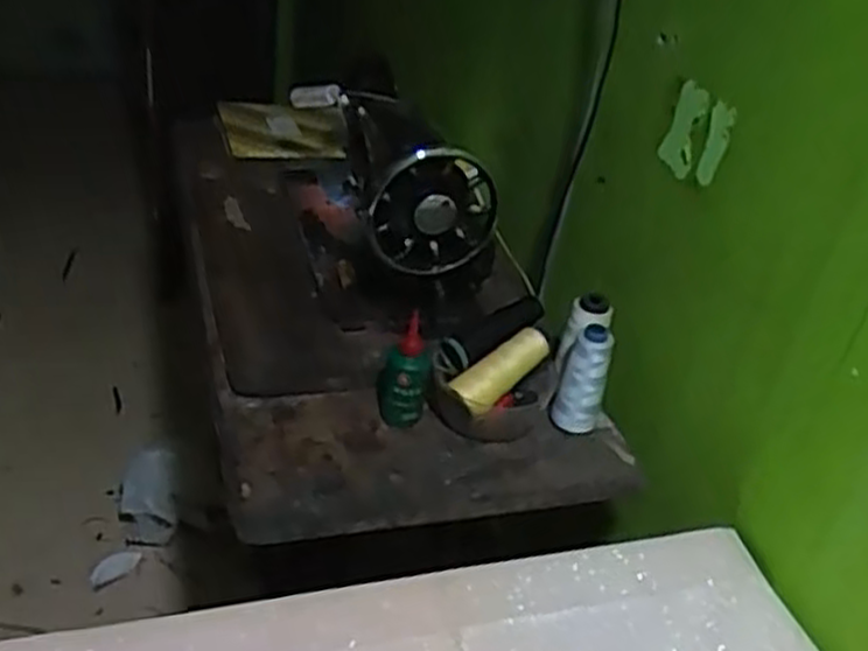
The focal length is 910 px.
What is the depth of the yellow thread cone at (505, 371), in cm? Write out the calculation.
Edges: (462, 400), (547, 340)
Real span ≈ 10.2 cm
Apparent span = √((547 − 462)² + (400 − 340)²) = 104 px
Distance from the camera = focal length × real span / apparent span = 910 × 10.2 / 104 = 89.2 cm
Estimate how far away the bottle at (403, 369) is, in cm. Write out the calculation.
Edges: (414, 309), (399, 428)
Real span ≈ 11.6 cm
Apparent span = √((414 − 399)² + (428 − 309)²) = 120 px
Distance from the camera = focal length × real span / apparent span = 910 × 11.6 / 120 = 88.0 cm
